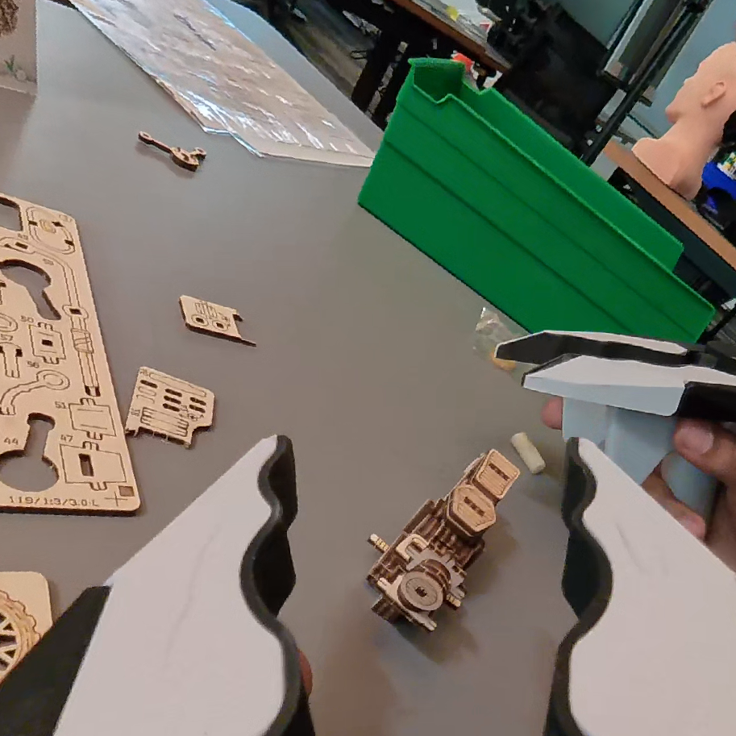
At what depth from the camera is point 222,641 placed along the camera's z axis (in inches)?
3.13

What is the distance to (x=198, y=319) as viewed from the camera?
30.6 cm

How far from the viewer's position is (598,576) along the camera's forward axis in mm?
89

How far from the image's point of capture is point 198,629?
3.21 inches

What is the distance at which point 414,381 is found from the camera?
1.221ft

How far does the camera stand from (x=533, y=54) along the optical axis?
10.626ft

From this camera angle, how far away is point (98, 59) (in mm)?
485
